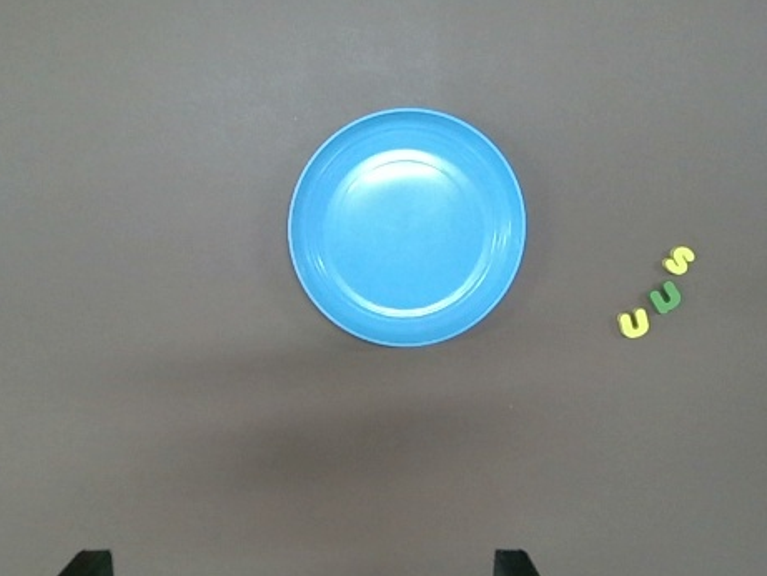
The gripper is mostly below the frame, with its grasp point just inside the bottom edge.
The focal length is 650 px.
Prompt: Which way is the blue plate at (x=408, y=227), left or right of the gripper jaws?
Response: Right

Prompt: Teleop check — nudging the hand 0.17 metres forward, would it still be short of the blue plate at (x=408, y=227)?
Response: Yes

